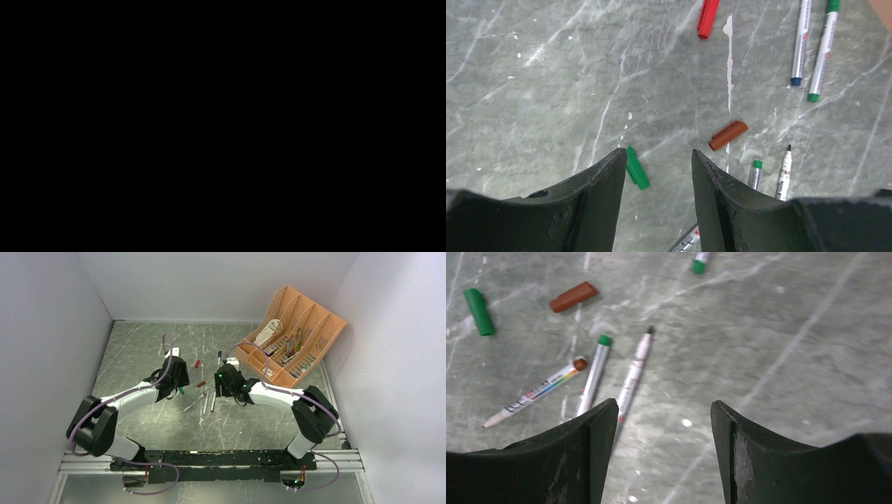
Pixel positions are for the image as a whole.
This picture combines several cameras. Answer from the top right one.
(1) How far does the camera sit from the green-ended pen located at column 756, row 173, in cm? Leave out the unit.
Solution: 23.3
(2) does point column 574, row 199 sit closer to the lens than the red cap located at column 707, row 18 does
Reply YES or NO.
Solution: YES
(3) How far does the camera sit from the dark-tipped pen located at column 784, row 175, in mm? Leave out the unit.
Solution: 239
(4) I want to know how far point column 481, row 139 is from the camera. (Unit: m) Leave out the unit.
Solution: 0.195
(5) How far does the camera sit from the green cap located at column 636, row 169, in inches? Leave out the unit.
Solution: 8.3
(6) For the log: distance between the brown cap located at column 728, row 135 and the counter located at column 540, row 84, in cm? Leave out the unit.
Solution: 18.1
